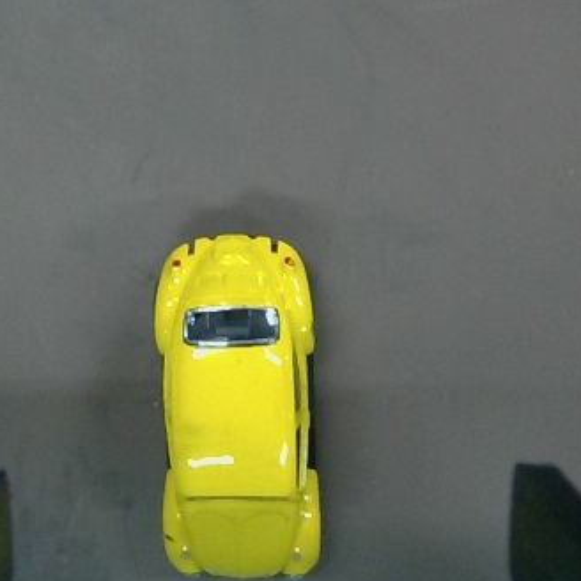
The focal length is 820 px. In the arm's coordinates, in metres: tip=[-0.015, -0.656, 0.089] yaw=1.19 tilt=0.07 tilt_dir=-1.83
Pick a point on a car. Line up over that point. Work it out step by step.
Car: pixel (232, 293)
Spot straight below the gripper: (256, 386)
Error right in the picture ≈ -0.006 m
Error up in the picture ≈ 0.023 m
Picture right, in the arm's axes = (cos(yaw), sin(yaw)) = (cos(1.19), sin(1.19)) = (0.372, 0.928)
Picture up, in the arm's axes = (-sin(yaw), cos(yaw)) = (-0.928, 0.372)
Move = error right · picture right + error up · picture up = -0.006 · (0.372, 0.928) + 0.023 · (-0.928, 0.372) = (-0.024, 0.003) m
New position = tip + move = (-0.015, -0.656) + (-0.024, 0.003) = (-0.039, -0.653) m
Length of the move = √((-0.024)² + 0.003²) = 0.024 m
Lined up already (within 0.02 m)? 0.024 ≥ 0.02, so no
